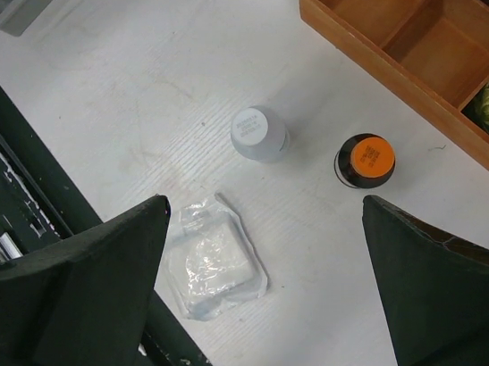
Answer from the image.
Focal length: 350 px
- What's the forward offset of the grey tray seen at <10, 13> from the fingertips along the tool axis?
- About 10.8 inches along the axis.
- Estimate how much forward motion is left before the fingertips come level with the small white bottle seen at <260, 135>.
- 3.7 inches along the approach axis.
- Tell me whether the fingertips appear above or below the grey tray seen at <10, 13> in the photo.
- In the photo, the fingertips are below the grey tray seen at <10, 13>.
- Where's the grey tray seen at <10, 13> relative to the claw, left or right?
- That's left.
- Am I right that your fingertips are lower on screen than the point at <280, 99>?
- Yes.
